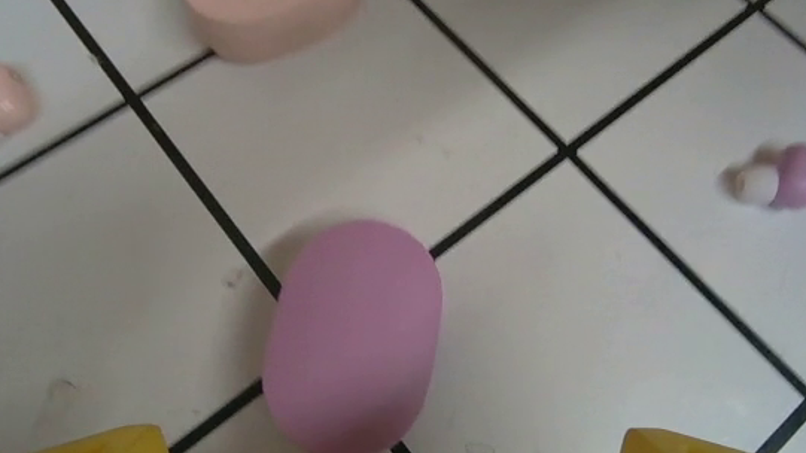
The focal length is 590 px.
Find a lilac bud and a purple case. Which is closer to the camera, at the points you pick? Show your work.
Lilac bud: at (800, 172), depth: about 17.5 cm
Purple case: at (353, 336), depth: about 14.4 cm
Comparison: 14.4 < 17.5
Closer: purple case
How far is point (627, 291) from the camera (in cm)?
17.4
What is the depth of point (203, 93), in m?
0.19
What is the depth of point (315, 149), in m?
0.19
